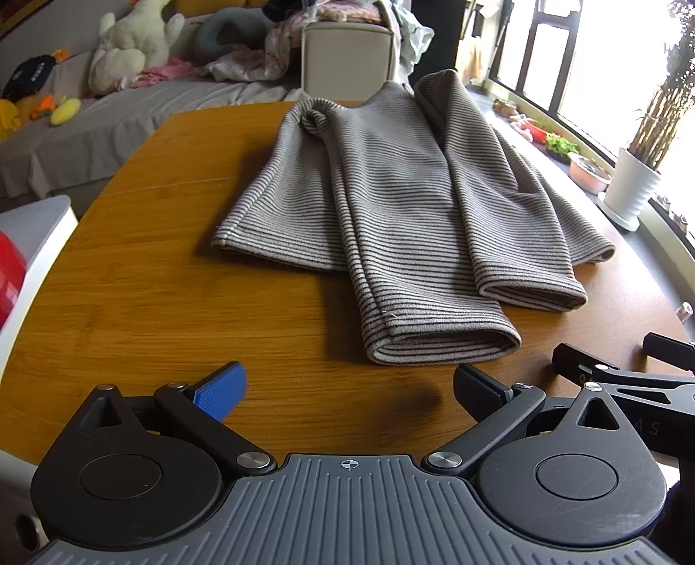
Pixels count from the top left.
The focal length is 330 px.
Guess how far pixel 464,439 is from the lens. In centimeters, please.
About 6.8 centimeters.
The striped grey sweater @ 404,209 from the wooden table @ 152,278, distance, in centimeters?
About 19.0 centimeters.
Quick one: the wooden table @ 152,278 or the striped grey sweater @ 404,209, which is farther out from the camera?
The striped grey sweater.
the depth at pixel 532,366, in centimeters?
About 16.6 centimeters.
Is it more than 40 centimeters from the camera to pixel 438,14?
Yes.
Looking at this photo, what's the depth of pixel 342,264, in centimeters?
About 20.1 centimeters.
